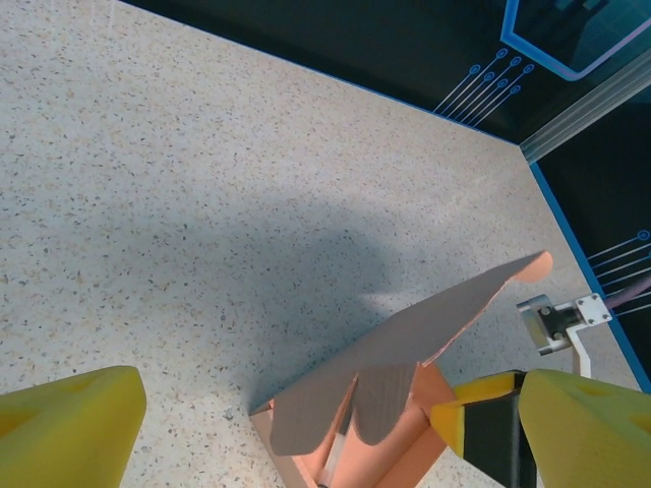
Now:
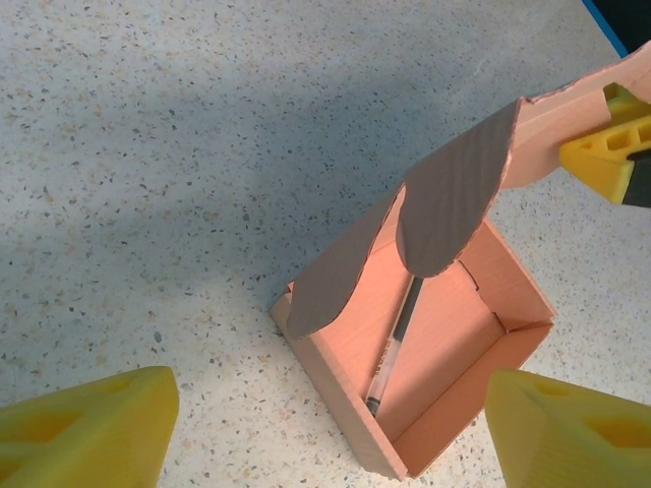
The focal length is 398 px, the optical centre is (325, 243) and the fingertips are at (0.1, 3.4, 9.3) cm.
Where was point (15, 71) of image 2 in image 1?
[81, 181]
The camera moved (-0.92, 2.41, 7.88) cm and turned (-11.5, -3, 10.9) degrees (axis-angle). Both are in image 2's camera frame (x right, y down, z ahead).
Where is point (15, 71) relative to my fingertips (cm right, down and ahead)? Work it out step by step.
Same point in image 1: (81, 181)
Lens distortion: small
With the camera's turn undone = (81, 181) rotated by (11.5, 3, -10.9) degrees = (85, 146)
Disparity in y = 146 - 71 = 75 px
Pixels from centre = 146 - 243 = -97 px
Depth = (focal length × move down - pixels from centre × move ahead) / disparity = (398 × 2.41 - (-97) × 7.88) / 75 = (959.18 - (-764.36)) / 75 = 1723.54 / 75 = 23.0 cm
Right of the camera ≈ -18.2 cm
Down from the camera ≈ -10.0 cm
Offset = (right, down, depth) - fingertips = (-18.2, -10.0, 23.0) - (0.1, 3.4, 9.3) = (-18.3, -13.4, 13.7) cm
Between the fingers? no
